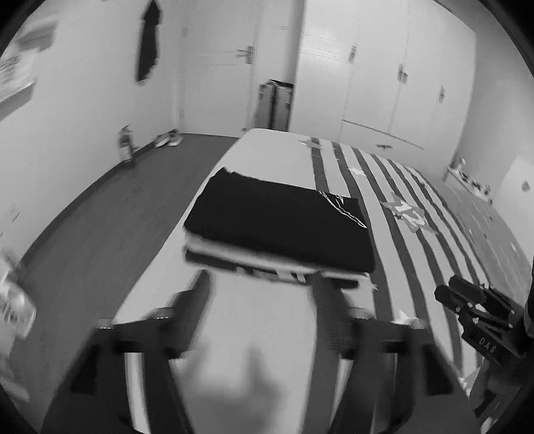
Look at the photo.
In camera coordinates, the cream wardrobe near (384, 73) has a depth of 99.3 cm.
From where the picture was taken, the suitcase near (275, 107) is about 144.0 cm away.
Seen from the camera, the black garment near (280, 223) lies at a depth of 30.0 cm.
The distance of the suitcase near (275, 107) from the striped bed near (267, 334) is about 157.5 cm.
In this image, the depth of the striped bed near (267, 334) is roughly 24.4 cm.
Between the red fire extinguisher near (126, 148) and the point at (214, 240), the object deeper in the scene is the red fire extinguisher near (126, 148).
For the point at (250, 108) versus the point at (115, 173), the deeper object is the point at (250, 108).
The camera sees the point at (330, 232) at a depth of 30.6 cm.
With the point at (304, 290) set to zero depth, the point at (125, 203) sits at 82.4 cm.
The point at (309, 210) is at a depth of 33.2 cm.
